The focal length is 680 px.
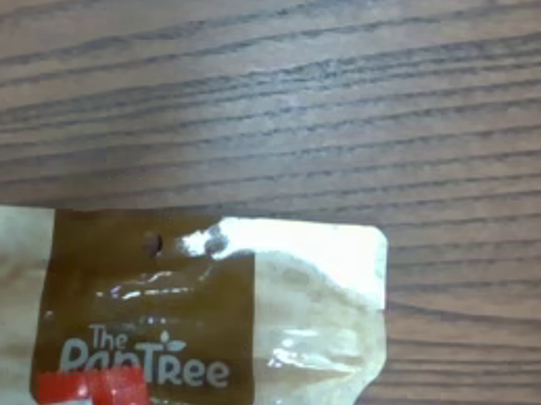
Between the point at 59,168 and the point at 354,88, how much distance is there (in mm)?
105

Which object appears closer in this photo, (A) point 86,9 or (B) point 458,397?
(A) point 86,9

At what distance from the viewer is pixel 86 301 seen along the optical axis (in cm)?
21.6

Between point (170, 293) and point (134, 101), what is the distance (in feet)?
0.22

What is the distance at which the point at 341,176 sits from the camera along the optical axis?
239mm

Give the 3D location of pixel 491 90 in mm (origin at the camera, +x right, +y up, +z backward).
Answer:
(74, 38, -244)

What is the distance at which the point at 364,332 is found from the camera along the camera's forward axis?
0.23 metres

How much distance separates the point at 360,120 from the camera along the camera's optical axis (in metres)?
0.24

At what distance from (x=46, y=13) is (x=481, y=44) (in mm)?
148

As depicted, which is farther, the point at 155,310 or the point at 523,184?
the point at 523,184

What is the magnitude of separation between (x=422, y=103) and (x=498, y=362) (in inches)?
3.74

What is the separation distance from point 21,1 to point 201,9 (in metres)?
0.06

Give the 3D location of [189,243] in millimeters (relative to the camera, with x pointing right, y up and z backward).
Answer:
(-28, -14, -230)

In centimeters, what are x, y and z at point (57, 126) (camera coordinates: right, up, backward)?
(-7.3, 2.6, -22.6)

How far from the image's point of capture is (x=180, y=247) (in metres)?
0.23

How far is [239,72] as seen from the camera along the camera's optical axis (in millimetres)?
232

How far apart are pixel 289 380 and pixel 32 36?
14.3 centimetres

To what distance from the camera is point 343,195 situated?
0.24m

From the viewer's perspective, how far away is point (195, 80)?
9.08 inches

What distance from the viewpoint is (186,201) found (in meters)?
0.23
